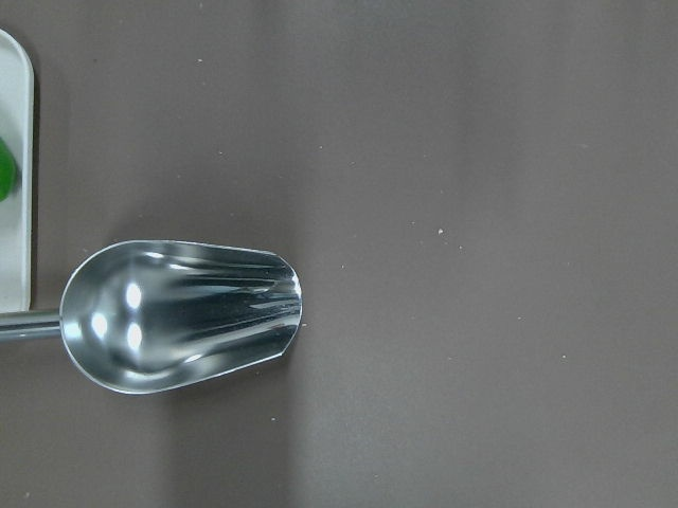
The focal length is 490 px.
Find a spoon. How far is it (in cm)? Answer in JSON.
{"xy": [156, 316], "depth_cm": 31.9}
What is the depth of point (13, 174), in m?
0.331
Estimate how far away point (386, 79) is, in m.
0.328
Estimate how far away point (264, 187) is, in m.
0.337
